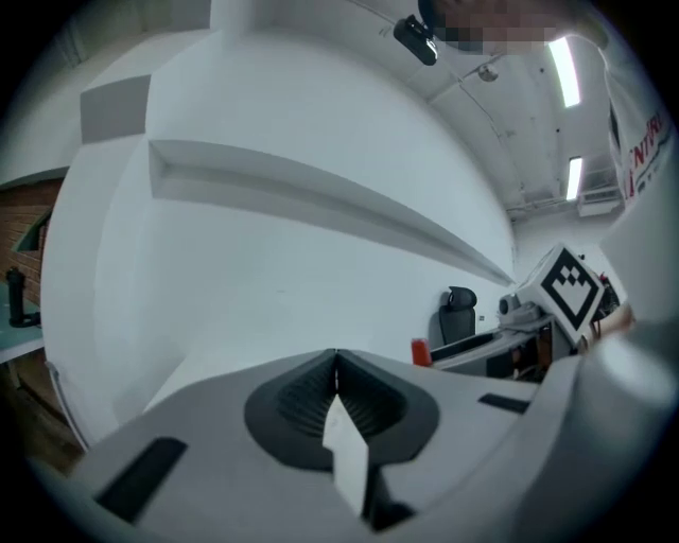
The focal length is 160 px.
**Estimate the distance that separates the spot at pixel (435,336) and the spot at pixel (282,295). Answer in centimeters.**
About 110 centimeters, straight-line.

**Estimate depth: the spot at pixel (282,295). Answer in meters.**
Estimated at 0.58 meters.

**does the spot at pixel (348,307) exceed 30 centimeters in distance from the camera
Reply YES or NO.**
YES

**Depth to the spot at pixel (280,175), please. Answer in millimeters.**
The spot at pixel (280,175) sits about 545 millimeters away.

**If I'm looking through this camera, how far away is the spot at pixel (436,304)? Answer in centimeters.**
About 104 centimeters.

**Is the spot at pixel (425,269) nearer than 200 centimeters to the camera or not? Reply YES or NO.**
YES

